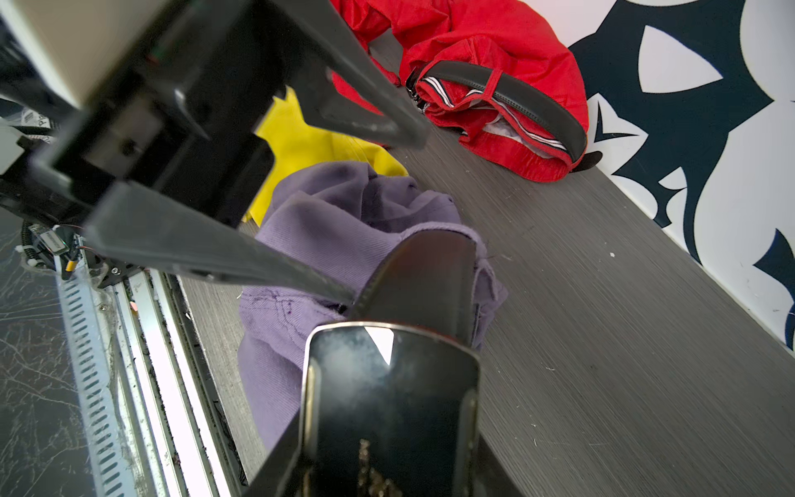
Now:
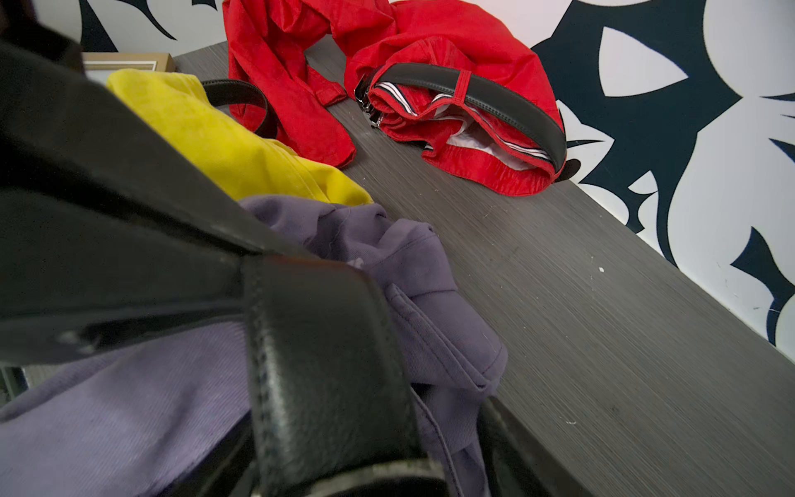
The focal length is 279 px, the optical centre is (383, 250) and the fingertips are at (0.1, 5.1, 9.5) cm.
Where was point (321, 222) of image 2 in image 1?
[368, 183]
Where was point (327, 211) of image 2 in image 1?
[371, 176]
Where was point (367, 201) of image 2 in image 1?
[403, 174]
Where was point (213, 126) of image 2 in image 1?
[299, 113]
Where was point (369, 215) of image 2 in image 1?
[403, 184]
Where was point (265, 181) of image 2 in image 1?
[330, 153]
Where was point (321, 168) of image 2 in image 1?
[371, 147]
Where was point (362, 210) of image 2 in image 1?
[398, 180]
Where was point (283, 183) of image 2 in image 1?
[342, 156]
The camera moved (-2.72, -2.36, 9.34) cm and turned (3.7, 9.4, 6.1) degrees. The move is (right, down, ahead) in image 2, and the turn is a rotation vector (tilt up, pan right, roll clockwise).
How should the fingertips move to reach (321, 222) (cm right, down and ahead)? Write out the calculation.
Same point in image 1: (368, 183)
Lens distortion: small, but non-square pixels can throw off triangulation
Estimated depth ≈ 22.9 cm
Right of the camera = (x - centre x) × depth / focal length = (321 - 383) × 22.9 / 279 = -5.1 cm
Down from the camera = (y - centre y) × depth / focal length = (222 - 250) × 22.9 / 279 = -2.3 cm
From the fingertips = (right, down, depth) - fingertips = (-5.1, -2.3, 22.9) - (0.1, 5.1, 9.5) = (-5.2, -7.4, 13.4) cm
Is that point where the fingertips would close? no
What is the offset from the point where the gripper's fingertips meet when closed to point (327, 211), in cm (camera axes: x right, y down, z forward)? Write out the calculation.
Same point in image 1: (371, 176)
Lens distortion: small, but non-square pixels can throw off triangulation
Estimated depth ≈ 23.2 cm
Right of the camera ≈ -4.6 cm
Down from the camera ≈ -3.0 cm
From the fingertips = (right, down, depth) - fingertips = (-4.6, -3.0, 23.2) - (0.1, 5.1, 9.5) = (-4.7, -8.1, 13.7) cm
Is that point where the fingertips would close? no
